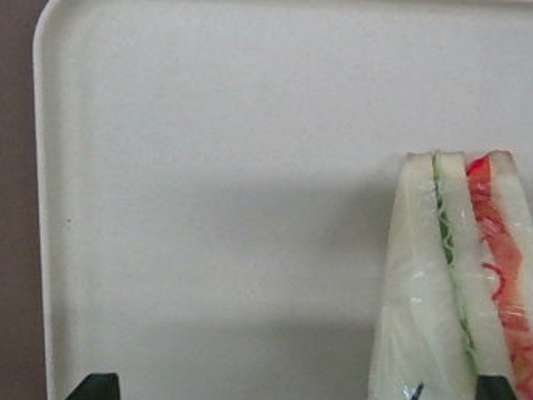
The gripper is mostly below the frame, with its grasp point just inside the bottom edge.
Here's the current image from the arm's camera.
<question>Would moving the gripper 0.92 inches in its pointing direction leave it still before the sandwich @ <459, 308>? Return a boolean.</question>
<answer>true</answer>
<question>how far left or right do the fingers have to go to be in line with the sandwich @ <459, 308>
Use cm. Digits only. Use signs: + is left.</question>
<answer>-4.9</answer>
